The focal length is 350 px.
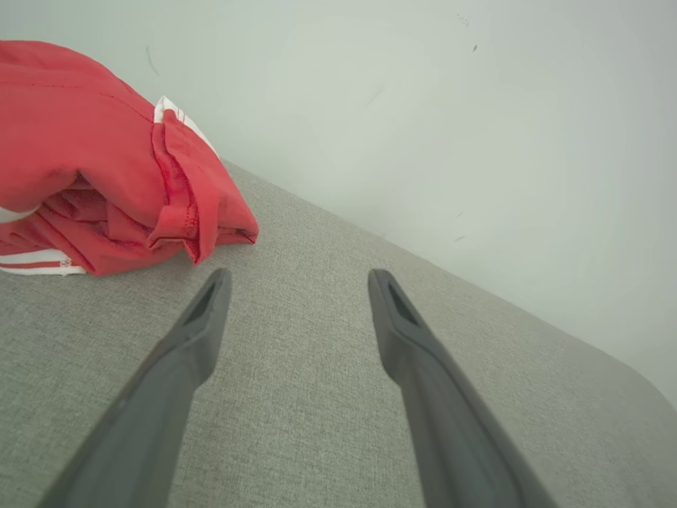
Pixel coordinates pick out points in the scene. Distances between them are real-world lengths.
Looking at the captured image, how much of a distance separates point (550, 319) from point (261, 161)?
65.7cm

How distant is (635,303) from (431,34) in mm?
664

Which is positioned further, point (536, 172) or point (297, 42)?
point (536, 172)

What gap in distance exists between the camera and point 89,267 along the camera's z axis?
173 mm

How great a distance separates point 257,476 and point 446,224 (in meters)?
0.534

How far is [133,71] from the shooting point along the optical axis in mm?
455

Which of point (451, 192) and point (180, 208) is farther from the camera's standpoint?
point (451, 192)

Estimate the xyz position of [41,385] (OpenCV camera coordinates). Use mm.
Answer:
(-133, 60, 138)

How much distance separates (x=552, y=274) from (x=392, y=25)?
52.6cm

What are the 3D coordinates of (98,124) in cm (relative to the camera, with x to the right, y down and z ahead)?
(-11.6, -6.3, 15.1)

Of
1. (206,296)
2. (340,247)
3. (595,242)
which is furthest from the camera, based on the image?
(595,242)

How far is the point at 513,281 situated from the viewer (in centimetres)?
69.6

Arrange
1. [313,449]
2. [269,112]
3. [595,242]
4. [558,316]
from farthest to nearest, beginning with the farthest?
[558,316], [595,242], [269,112], [313,449]

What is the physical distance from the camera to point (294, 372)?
210mm

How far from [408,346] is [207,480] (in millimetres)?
132

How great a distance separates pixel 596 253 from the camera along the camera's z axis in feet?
2.181

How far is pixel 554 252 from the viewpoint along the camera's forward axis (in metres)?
0.661

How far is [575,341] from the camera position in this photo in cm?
50.8

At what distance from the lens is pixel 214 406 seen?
0.172 m

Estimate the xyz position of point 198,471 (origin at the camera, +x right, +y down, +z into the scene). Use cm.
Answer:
(-6.3, 9.9, 15.0)

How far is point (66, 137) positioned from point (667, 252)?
0.885m

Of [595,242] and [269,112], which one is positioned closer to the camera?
[269,112]

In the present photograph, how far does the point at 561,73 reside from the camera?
1.615 feet
